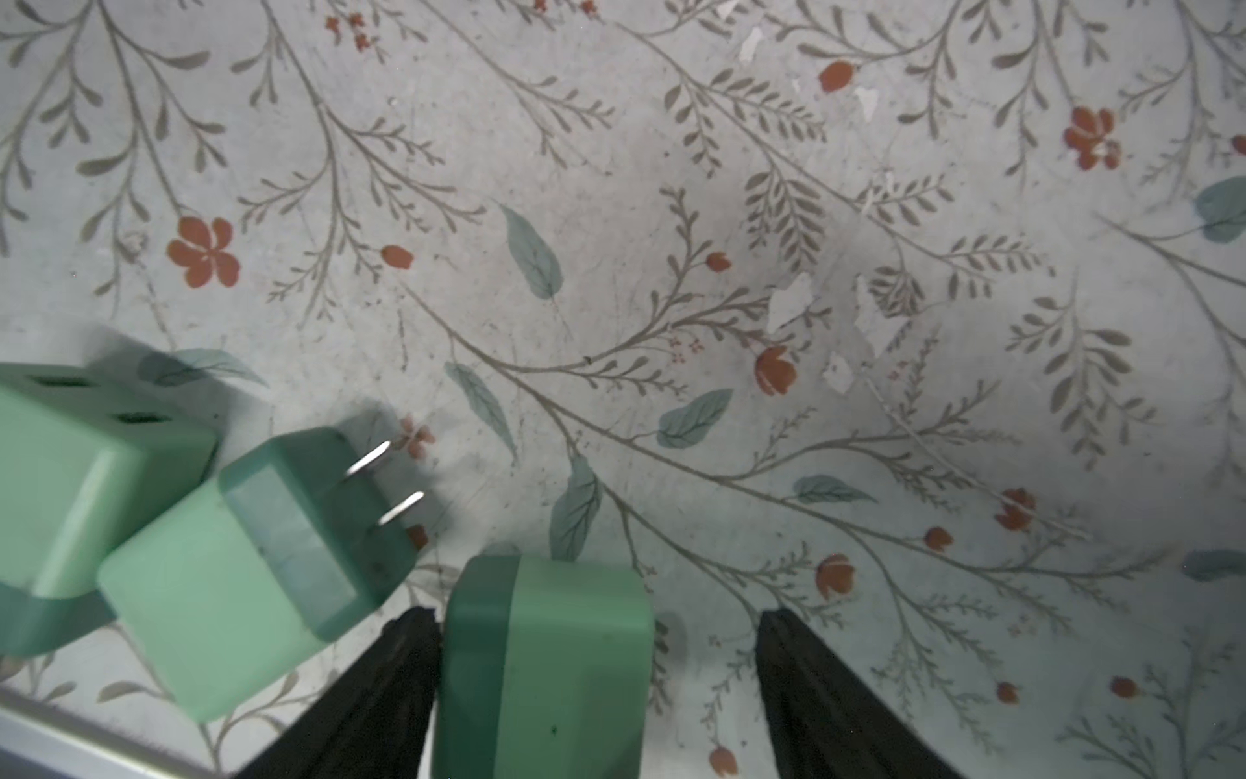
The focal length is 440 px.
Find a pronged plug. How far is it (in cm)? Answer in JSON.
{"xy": [235, 573], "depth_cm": 8.8}
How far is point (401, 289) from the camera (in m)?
0.116
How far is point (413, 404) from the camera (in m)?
0.116
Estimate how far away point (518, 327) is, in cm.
11.8
